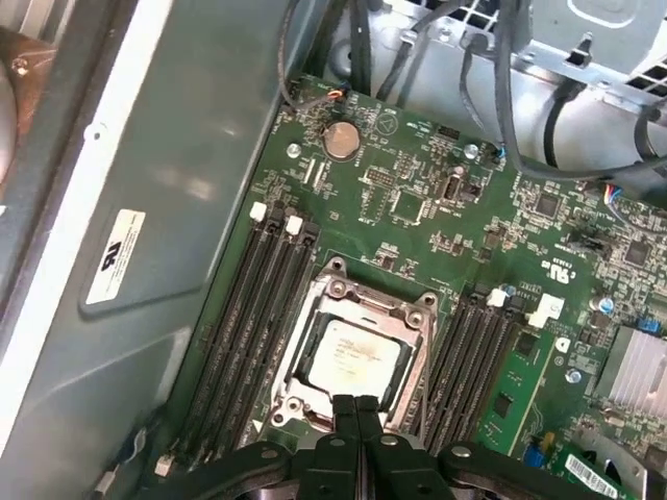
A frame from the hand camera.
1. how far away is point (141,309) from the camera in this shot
That's 15.9 centimetres.
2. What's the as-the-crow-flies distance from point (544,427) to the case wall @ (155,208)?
Best guess: 23.5 centimetres.
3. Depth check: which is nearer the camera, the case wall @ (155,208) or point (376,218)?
the case wall @ (155,208)
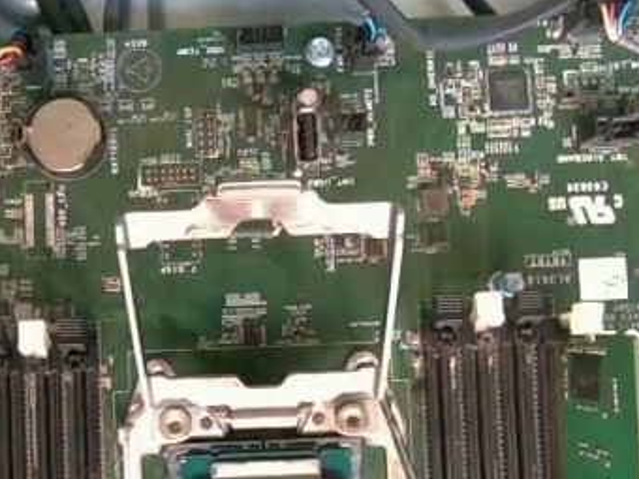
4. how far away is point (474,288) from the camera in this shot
That's 20.8 centimetres.
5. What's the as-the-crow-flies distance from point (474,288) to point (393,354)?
Best guess: 2.8 centimetres.
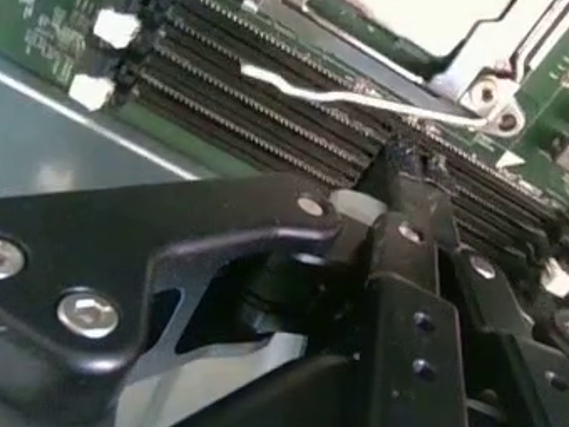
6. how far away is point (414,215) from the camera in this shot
That's 12.8 centimetres.
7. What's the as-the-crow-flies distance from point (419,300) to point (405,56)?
Best guess: 10.3 centimetres.
